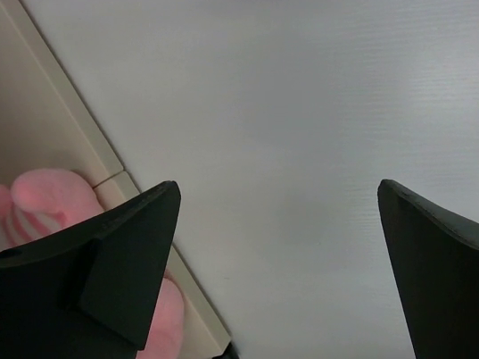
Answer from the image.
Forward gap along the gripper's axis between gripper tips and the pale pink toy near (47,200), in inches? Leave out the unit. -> 3.1
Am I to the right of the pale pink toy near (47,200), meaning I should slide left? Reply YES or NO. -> YES
